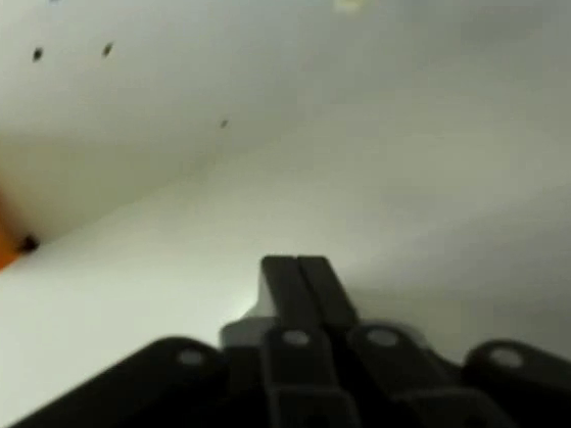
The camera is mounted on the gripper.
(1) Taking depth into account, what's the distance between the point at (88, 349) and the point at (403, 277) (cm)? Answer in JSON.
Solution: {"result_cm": 15}
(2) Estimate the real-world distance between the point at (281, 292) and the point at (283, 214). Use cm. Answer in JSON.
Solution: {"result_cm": 17}
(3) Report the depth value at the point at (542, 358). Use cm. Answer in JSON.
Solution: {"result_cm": 13}
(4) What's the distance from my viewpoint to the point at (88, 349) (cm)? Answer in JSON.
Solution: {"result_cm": 35}
